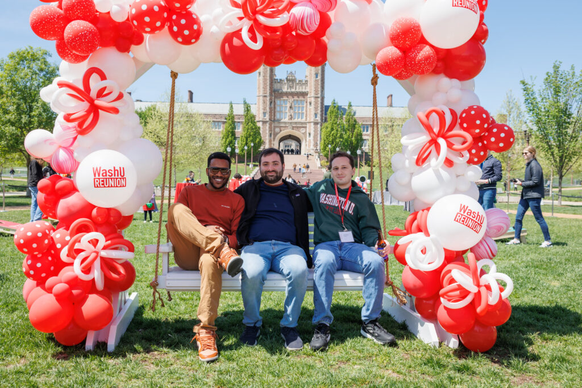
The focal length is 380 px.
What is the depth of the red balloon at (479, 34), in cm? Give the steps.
Endpoints: (485, 23), (476, 40)
Actual span ≈ 16.1 cm
Span in pixels = √((485 − 476)² + (40 − 23)²) = 19 px
Depth = focal length × actual span ÷ span in pixels = 380 × 16.1 ÷ 19 = 322.0 cm
